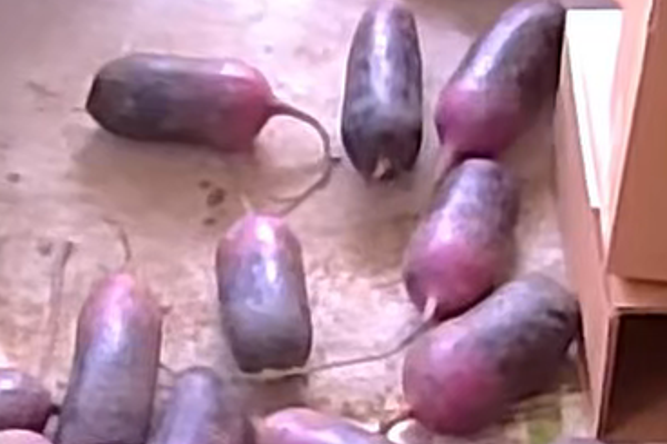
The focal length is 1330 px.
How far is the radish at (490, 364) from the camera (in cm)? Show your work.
Edge pixels: (408, 408), (578, 305)
Physical span ≈ 12.9 cm
Apparent span = √((578 - 408)² + (408 - 305)²) = 199 px
Distance = focal length × physical span / apparent span = 1330 × 12.9 / 199 = 86.2 cm
